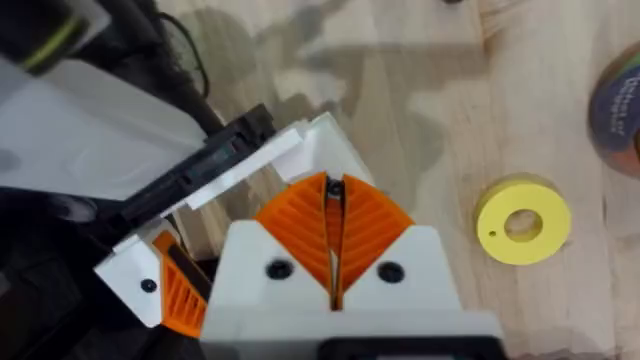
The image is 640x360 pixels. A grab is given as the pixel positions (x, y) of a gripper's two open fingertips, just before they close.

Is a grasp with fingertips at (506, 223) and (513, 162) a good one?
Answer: No

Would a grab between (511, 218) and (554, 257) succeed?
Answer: Yes

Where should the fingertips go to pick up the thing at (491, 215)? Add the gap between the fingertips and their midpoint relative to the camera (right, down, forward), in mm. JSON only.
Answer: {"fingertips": [[475, 253], [516, 220]], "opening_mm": 53, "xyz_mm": [179, 66, 382]}

